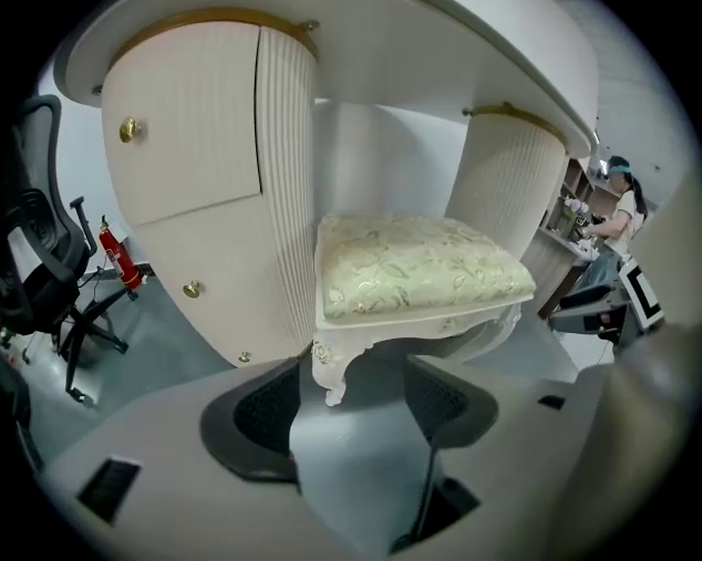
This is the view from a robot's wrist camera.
In this image, the depth of the point at [248, 197] is roughly 17.7 cm.
Along the camera's viewing axis, the point at [485, 336] is 28.5 cm out.
Going straight from the point at [399, 413] to the point at [204, 269] covers 52.7 cm.
A string stretched from the point at [248, 197] to the point at [250, 322] would measure 23.3 cm.
Measured point to point, the point at [280, 255] and the point at [485, 336] are 42.6 cm apart.
The distance from the camera to the point at [204, 269] is 19.7 cm.
The point at [311, 246] sits 31.2 cm from the camera.
Judging by eye, the point at [399, 413] is 36.7 cm from the camera.
